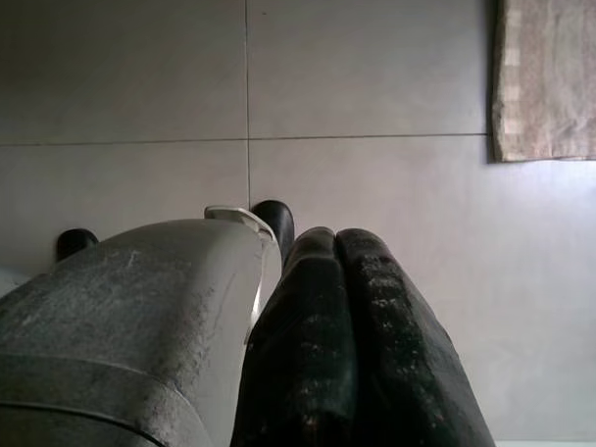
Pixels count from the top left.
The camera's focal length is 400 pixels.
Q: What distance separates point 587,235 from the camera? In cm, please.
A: The estimated depth of point 587,235 from the camera is 62.8 cm.
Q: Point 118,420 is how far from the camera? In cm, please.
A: The camera sees point 118,420 at a depth of 8.2 cm.
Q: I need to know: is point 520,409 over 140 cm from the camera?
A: nope
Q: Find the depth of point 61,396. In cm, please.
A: The z-distance from the camera to point 61,396 is 8.4 cm.
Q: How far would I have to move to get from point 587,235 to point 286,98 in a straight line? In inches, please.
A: Point 587,235 and point 286,98 sit about 20.8 in from each other.
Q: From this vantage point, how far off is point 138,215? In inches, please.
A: Along the camera's viewing axis, point 138,215 is 25.7 in out.
